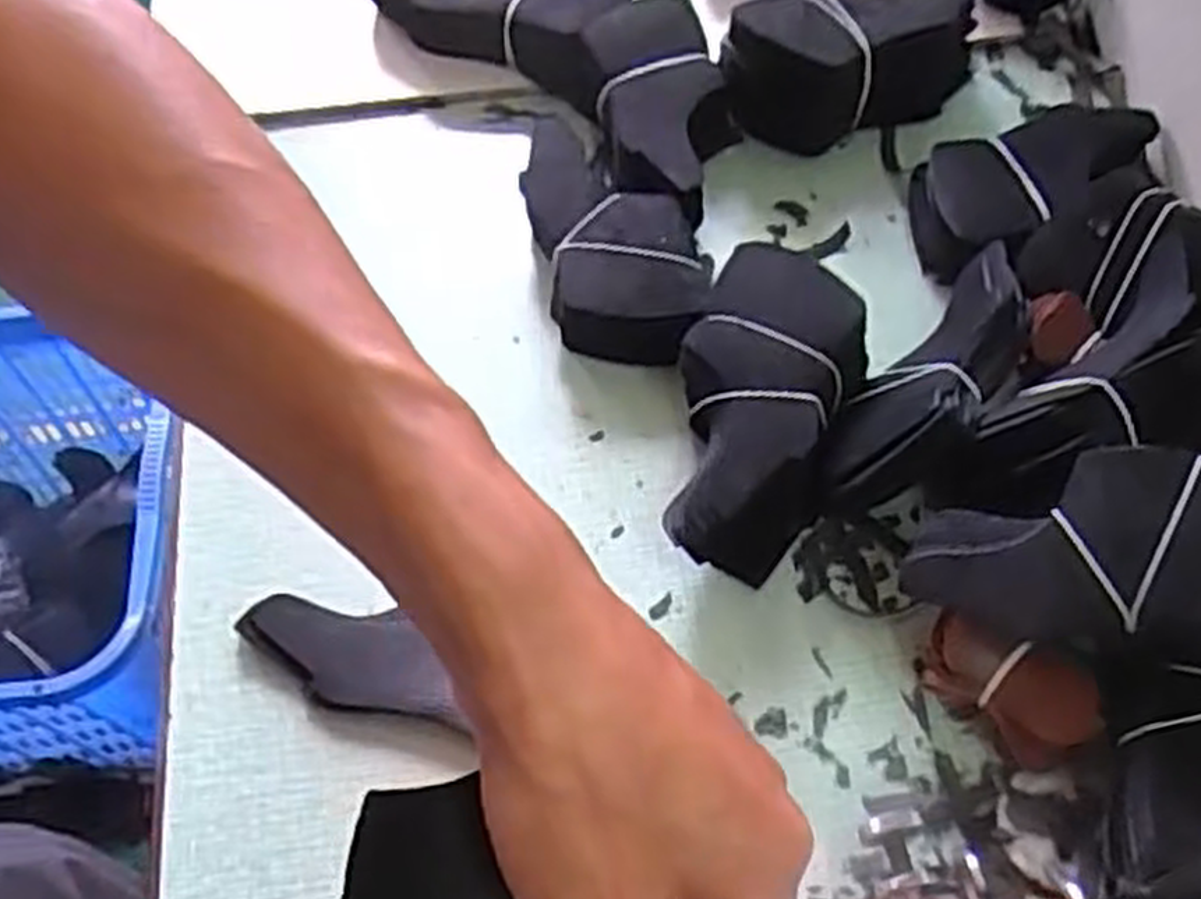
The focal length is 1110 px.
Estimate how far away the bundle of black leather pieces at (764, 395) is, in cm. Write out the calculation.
Opposite edges: (814, 256), (694, 562)
Physical size ≈ 15.6 cm
Apparent size = √((814 − 694)² + (562 − 256)²) = 329 px
Distance = focal length × physical size ÷ apparent size = 1110 × 15.6 ÷ 329 = 52.6 cm
